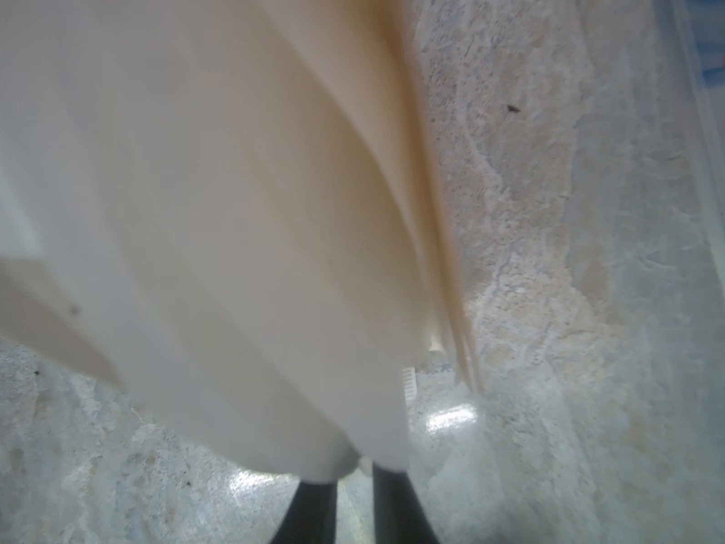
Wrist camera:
I want to know how far the surface at (595, 246) is from the camera. A rough figure will do.

That's 5 inches.

Need to know the nearer one: the surface at (27, 426) or the surface at (543, 510).

The surface at (543, 510).

distance from the surface at (27, 426) to the surface at (501, 86)? A rough figure will do.

Just about 12 inches.

What's the distance to the surface at (619, 141) from the camera position? A rough figure will do.

That's 5 inches.

For this image, determine the depth of the surface at (501, 86). A rough figure will do.

5 inches, roughly.

How distant is the surface at (615, 441) from the surface at (595, 246)? A rough figure will do.

approx 3 inches

Is the surface at (499, 318) less than 3 inches from the camera?

no

